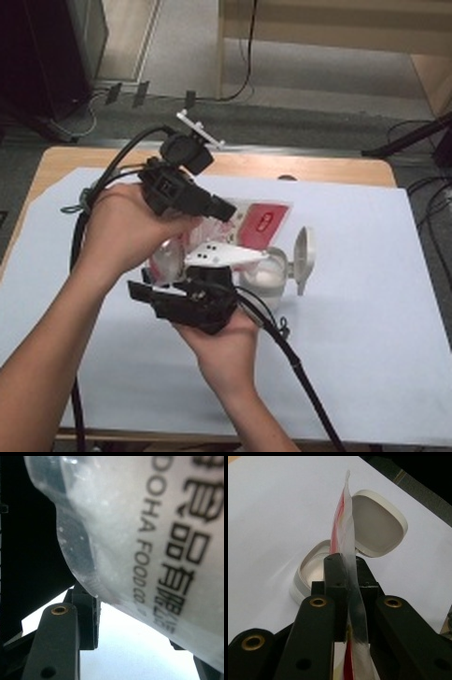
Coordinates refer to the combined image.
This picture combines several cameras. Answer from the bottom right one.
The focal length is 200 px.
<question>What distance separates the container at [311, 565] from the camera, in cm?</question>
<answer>It's roughly 25.9 cm from the lens.</answer>
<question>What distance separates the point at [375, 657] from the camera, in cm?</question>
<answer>It's roughly 7.7 cm from the lens.</answer>
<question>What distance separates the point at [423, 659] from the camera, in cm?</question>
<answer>It's roughly 5.2 cm from the lens.</answer>
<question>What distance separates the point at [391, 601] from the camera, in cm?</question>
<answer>It's roughly 7.8 cm from the lens.</answer>
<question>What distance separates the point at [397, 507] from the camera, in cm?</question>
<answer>It's roughly 45.5 cm from the lens.</answer>
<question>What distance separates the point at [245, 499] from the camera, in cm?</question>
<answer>It's roughly 35.1 cm from the lens.</answer>
